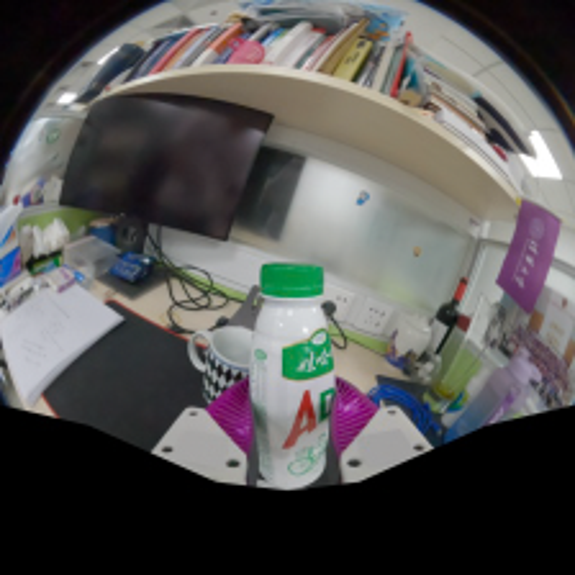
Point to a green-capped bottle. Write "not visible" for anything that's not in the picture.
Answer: [291, 360]
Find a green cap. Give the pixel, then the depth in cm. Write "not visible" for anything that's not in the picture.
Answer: [293, 281], 10.0 centimetres
